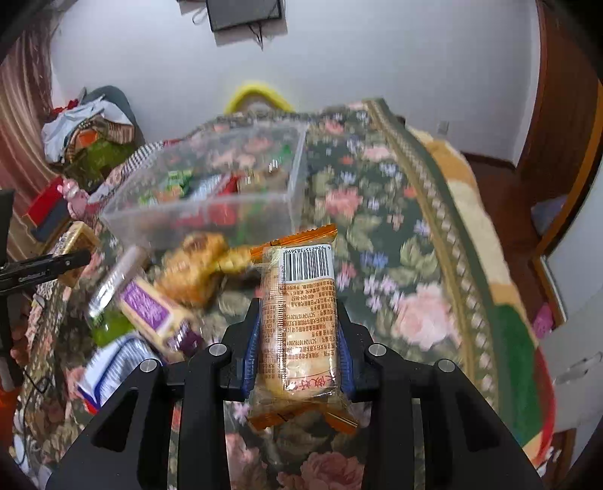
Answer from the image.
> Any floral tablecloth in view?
yes
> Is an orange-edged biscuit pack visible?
yes
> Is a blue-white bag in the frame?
yes
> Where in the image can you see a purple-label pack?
x=151, y=309
